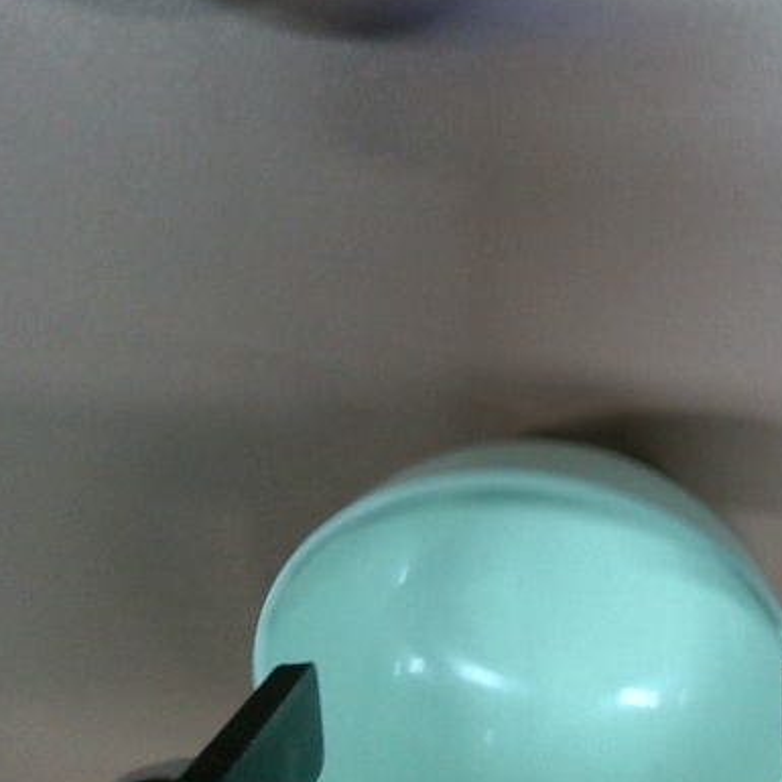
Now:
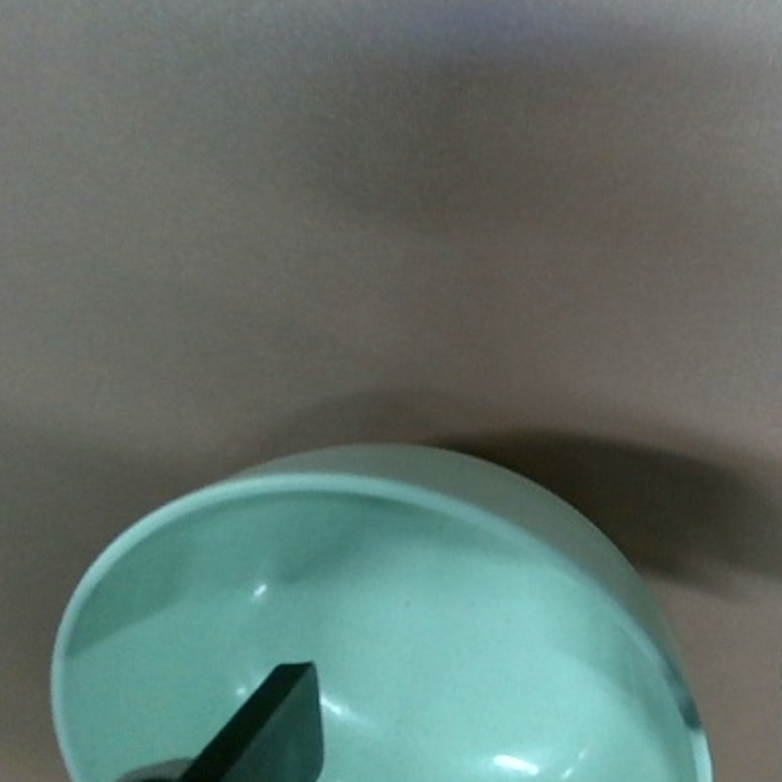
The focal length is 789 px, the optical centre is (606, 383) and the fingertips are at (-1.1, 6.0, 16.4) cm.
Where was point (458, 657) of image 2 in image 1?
[569, 606]
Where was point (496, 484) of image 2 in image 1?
[581, 461]
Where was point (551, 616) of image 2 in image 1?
[647, 558]
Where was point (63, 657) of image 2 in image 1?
[261, 656]
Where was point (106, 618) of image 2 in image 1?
[280, 620]
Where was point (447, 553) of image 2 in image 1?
[548, 523]
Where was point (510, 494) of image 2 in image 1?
[595, 467]
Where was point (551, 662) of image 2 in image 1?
[653, 604]
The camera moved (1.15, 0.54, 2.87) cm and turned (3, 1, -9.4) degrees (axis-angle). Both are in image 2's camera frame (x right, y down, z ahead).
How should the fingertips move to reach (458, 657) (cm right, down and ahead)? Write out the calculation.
Same point in image 1: (569, 606)
Lens distortion: small
Without the rotation = (569, 606) rotated by (-3, -1, 9.4) degrees = (515, 641)
Shift in x = 515 - 458 = 57 px
Pixels from centre = 515 - 606 = -91 px
Depth = (focal length * move right - pixels from centre * move ahead) / shift = (789 * 1.15 - (-91) * 2.87) / 57 = (907.35 - (-261.17)) / 57 = 1168.52 / 57 = 20.5 cm
Right of the camera = (x - centre x) * depth / focal length = (458 - 606) * 20.5 / 789 = -3.8 cm
Down from the camera = (y - centre y) * depth / focal length = (657 - 383) * 20.5 / 789 = 7.1 cm
Offset = (right, down, depth) - fingertips = (-3.8, 7.1, 20.5) - (-1.1, 6.0, 16.4) = (-2.7, 1.1, 4.1) cm
Is that point where the fingertips would close? no
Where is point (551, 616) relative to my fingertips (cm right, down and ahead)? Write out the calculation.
Same point in image 1: (647, 558)
Lens distortion: small
Without the rotation = (647, 558) rotated by (-3, -1, 9.4) degrees = (601, 605)
Shift in x = 601 - 551 = 50 px
Pixels from centre = 601 - 606 = -5 px
Depth = (focal length * move right - pixels from centre * move ahead) / shift = (789 * 1.15 - (-5) * 2.87) / 50 = (907.35 - (-14.35)) / 50 = 921.7 / 50 = 18.4 cm
Right of the camera = (x - centre x) * depth / focal length = (551 - 606) * 18.4 / 789 = -1.3 cm
Down from the camera = (y - centre y) * depth / focal length = (616 - 383) * 18.4 / 789 = 5.4 cm
Offset = (right, down, depth) - fingertips = (-1.3, 5.4, 18.4) - (-1.1, 6.0, 16.4) = (-0.2, -0.6, 2.0) cm
Is that point where the fingertips would close? no
